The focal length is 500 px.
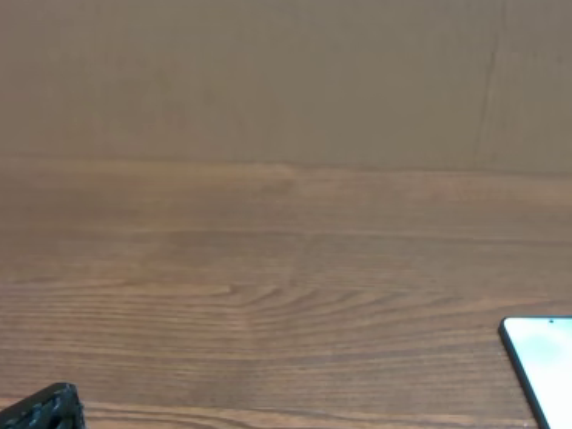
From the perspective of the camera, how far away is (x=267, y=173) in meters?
0.603

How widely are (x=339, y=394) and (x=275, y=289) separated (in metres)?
0.118

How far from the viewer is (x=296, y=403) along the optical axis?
302 mm

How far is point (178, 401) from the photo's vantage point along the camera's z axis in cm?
30.7

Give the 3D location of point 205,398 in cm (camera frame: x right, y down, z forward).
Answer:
(-4.9, 11.3, 30.8)

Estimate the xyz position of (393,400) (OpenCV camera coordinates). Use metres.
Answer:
(0.067, 0.115, 0.301)

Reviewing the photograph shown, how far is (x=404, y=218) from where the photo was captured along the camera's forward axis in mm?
502

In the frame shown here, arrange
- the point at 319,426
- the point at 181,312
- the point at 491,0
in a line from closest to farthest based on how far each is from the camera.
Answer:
1. the point at 319,426
2. the point at 181,312
3. the point at 491,0

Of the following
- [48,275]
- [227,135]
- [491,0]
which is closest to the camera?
[48,275]

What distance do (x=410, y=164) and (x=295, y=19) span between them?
0.711 ft

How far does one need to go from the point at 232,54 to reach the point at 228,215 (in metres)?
0.194

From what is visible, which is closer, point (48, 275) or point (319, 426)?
point (319, 426)

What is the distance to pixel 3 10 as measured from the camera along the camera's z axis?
588mm

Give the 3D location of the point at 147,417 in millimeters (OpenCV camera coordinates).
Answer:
(-81, 120, 298)

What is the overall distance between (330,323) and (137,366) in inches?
5.32

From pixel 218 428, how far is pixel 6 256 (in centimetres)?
27.7

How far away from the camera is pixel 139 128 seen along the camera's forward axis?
632 millimetres

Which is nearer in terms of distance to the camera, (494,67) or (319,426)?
(319,426)

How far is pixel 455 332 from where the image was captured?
0.353 meters

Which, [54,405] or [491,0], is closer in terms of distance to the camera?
[54,405]

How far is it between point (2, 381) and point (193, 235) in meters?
0.200

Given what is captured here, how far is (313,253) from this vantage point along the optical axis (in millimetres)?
450

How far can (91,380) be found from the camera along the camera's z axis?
324mm
